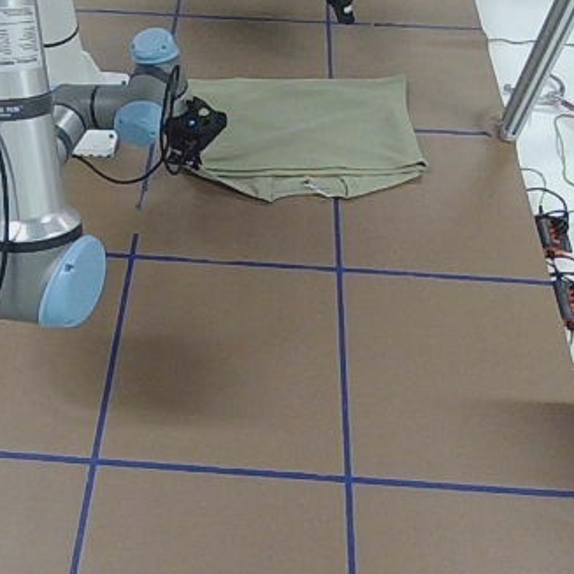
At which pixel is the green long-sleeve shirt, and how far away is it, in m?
(279, 137), 1.430 m
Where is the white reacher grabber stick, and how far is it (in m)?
(552, 97), 1.674 m
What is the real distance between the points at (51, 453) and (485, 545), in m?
0.669
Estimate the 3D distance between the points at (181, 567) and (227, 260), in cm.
55.7
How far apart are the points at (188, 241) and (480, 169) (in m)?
0.652
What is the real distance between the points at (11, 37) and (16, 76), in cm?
3.8
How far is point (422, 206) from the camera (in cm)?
133.3
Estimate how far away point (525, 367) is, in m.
1.115
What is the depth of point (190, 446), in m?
1.034
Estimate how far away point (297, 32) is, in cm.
167.5
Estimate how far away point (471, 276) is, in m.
1.231
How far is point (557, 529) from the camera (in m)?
0.963
